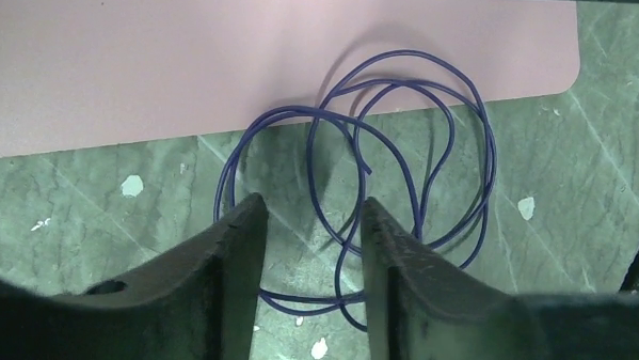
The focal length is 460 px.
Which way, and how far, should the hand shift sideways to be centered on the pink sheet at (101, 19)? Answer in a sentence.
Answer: The sideways correction needed to align the end effector with the pink sheet at (101, 19) is 6.6 centimeters left.
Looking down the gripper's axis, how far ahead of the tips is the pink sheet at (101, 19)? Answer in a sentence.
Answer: To be level with the pink sheet at (101, 19), the gripper must still advance 4.1 centimeters.
